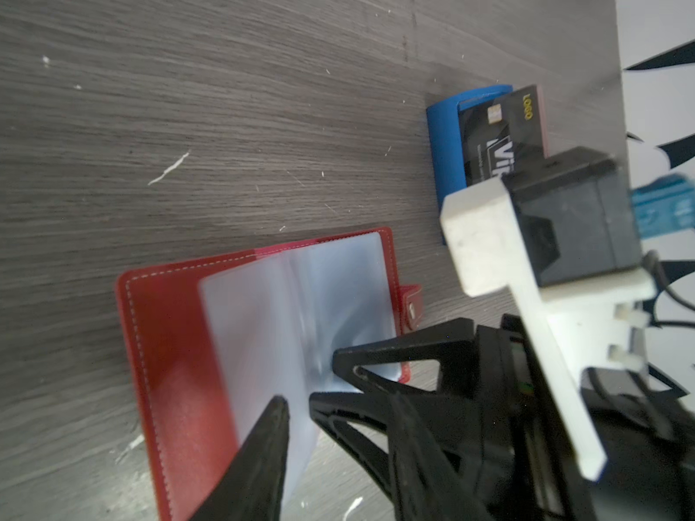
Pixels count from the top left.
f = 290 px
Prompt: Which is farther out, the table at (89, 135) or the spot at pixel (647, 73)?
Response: The spot at pixel (647, 73).

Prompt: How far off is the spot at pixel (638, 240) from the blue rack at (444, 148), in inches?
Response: Roughly 6.4 inches.

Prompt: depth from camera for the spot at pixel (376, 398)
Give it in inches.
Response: Roughly 4.9 inches.

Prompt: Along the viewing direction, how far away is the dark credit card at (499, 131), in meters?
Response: Roughly 0.215 meters.

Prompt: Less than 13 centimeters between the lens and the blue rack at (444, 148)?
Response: No.

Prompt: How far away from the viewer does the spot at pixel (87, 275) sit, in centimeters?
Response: Roughly 11.5 centimeters.

